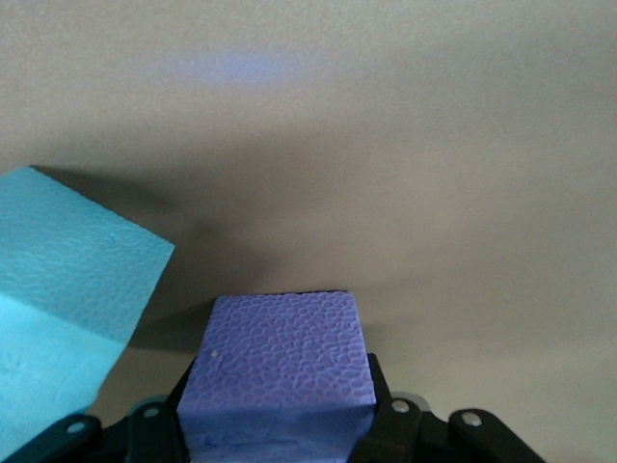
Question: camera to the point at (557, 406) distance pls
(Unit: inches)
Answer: 8.1 inches

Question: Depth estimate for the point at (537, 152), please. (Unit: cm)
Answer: 14.2 centimetres

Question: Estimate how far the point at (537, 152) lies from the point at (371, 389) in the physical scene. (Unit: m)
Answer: 0.108 metres

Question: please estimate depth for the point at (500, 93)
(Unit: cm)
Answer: 13.1 centimetres

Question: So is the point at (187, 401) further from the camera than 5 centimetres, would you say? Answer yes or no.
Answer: yes

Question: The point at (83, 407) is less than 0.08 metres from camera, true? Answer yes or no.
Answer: no

